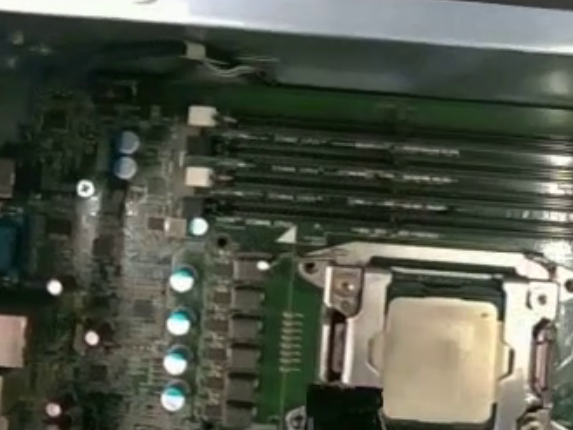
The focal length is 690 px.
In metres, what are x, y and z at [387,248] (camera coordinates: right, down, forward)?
(0.036, 0.011, 0.248)

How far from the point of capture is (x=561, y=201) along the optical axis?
245 mm

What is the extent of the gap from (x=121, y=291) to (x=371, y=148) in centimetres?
10.3

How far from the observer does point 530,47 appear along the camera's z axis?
9.7 cm

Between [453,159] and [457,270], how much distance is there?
3.9cm

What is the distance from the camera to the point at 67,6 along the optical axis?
97mm

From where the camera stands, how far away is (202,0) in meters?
0.097

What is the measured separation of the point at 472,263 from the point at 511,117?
0.177ft

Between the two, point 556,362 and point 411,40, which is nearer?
point 411,40

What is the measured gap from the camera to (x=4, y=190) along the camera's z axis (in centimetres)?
22.3

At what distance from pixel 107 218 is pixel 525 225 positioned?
0.489 ft

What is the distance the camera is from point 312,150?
245mm

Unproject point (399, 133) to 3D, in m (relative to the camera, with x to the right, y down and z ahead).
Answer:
(0.040, -0.029, 0.244)

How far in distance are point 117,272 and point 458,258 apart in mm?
121

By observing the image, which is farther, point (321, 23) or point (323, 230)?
point (323, 230)

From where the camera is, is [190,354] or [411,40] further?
[190,354]

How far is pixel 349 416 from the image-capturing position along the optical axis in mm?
145

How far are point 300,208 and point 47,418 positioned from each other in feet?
0.376

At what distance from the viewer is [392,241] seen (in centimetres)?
24.8

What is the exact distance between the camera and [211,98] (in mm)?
243

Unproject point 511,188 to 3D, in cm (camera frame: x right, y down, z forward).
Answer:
(8.0, -0.9, 24.6)
